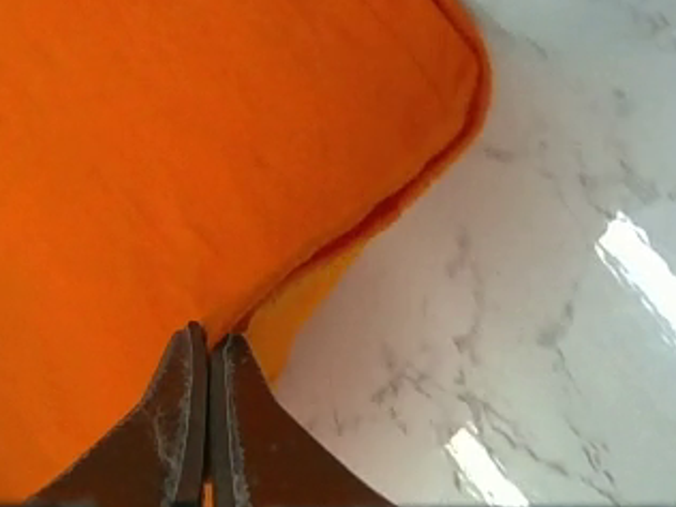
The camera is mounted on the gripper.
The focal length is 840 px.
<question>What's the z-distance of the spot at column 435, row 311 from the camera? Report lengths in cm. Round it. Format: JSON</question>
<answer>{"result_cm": 26}</answer>
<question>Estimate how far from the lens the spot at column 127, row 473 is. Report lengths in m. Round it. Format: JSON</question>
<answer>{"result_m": 0.08}</answer>
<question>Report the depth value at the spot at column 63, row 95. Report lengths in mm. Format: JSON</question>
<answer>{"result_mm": 326}</answer>
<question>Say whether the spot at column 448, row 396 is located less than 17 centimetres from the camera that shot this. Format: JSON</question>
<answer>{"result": false}</answer>
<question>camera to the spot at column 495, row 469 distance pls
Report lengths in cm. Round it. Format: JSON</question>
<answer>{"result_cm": 27}</answer>
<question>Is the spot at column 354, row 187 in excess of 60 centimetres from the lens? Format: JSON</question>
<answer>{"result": false}</answer>
